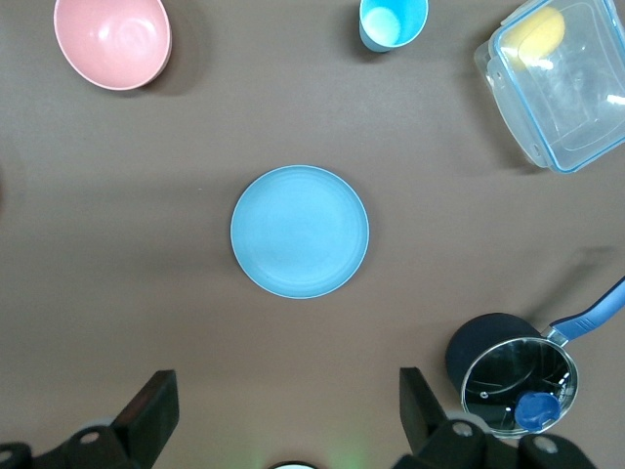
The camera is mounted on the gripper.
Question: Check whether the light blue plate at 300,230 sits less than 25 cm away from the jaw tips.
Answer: no

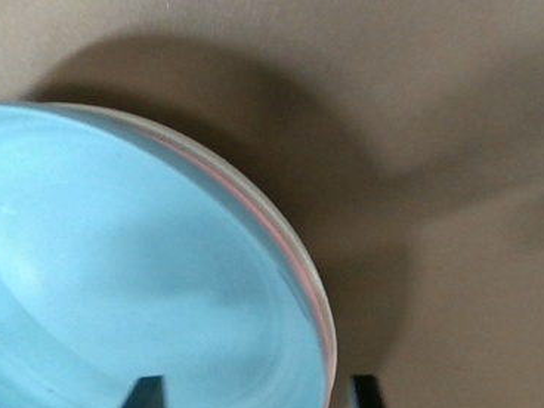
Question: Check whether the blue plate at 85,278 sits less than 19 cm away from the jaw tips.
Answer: yes

